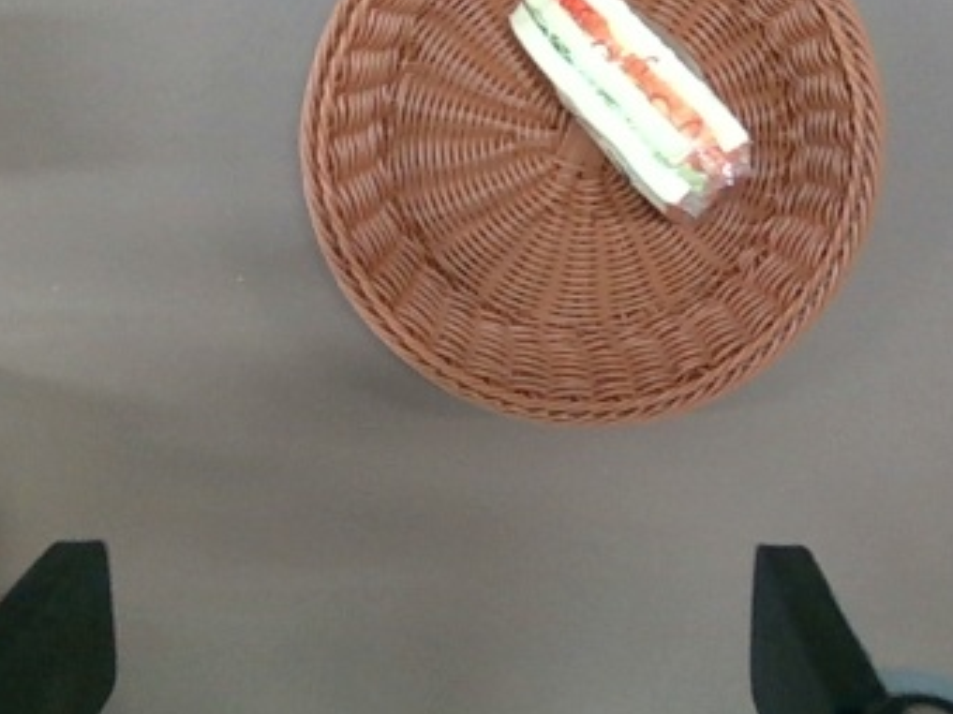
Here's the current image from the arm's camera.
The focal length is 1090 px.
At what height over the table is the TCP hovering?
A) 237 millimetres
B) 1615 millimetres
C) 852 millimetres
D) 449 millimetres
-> D)
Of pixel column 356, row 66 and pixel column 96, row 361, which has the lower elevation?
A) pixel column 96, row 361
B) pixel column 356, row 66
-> A)
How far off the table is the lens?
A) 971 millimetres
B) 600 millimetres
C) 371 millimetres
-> B)
